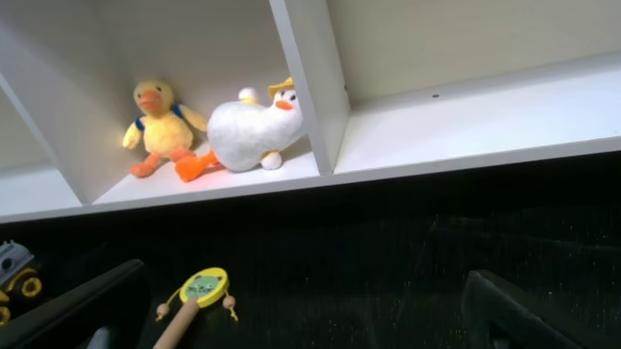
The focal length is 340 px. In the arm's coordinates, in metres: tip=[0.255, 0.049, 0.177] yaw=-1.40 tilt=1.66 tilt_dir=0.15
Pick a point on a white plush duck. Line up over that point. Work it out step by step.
White plush duck: pixel (254, 130)
Spot straight below the gripper: below the image
Error right in the image: about -0.078 m
Error up in the image: about 0.210 m
Image right, in the arm's axes = (cos(yaw), sin(yaw)) = (cos(-1.40), sin(-1.40)) = (0.170, -0.985)
Image up, in the arm's axes = (-sin(yaw), cos(yaw)) = (0.985, 0.170)
Move = error right * image right + error up * image up = -0.078 * (0.170, -0.985) + 0.210 * (0.985, 0.170) = (0.194, 0.113) m
New position = tip + move = (0.255, 0.049) + (0.194, 0.113) = (0.449, 0.162) m
Length of the move = sqrt(0.194^2 + 0.113^2) = 0.225 m
Lined up to begin with (within 0.02 m)? 0.225 >= 0.02, so no
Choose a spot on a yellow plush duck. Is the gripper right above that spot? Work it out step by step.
Yellow plush duck: pixel (169, 135)
Spot straight below the gripper: below the image
Error right in the image: about -0.204 m
Error up in the image: about 0.280 m
Image right, in the arm's axes = (cos(yaw), sin(yaw)) = (cos(-1.40), sin(-1.40)) = (0.170, -0.985)
Image up, in the arm's axes = (-sin(yaw), cos(yaw)) = (0.985, 0.170)
Move = error right * image right + error up * image up = -0.204 * (0.170, -0.985) + 0.280 * (0.985, 0.170) = (0.241, 0.249) m
New position = tip + move = (0.255, 0.049) + (0.241, 0.249) = (0.496, 0.298) m
Length of the move = sqrt(0.241^2 + 0.249^2) = 0.347 m
Lined up (within 0.02 m)? 0.347 >= 0.02, so no
